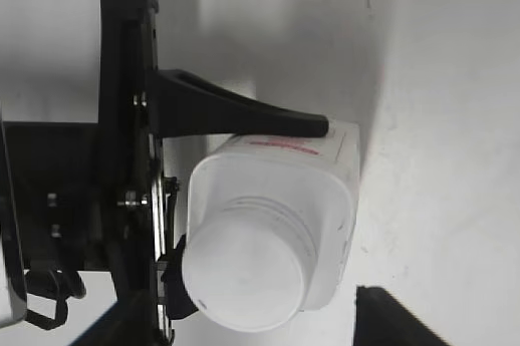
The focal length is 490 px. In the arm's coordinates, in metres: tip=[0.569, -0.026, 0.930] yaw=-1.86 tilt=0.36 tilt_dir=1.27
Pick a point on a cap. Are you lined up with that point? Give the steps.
Cap: pixel (244, 274)
Spot straight below the gripper: (288, 266)
Error right in the picture ~ -0.013 m
Error up in the picture ~ -0.004 m
Picture right, in the arm's axes = (cos(yaw), sin(yaw)) = (cos(-1.86), sin(-1.86)) = (-0.285, -0.958)
Picture up, in the arm's axes = (-sin(yaw), cos(yaw)) = (0.958, -0.285)
Move = error right * picture right + error up * picture up = -0.013 * (-0.285, -0.958) + (-0.004) * (0.958, -0.285) = (0.000, 0.014) m
Goal = tip + move = (0.569, -0.026) + (0.000, 0.014) = (0.569, -0.012) m
Distance to move = sqrt(0.000**2 + 0.014**2) = 0.014 m
Lined up (within 0.02 m)? 0.014 < 0.02, so yes
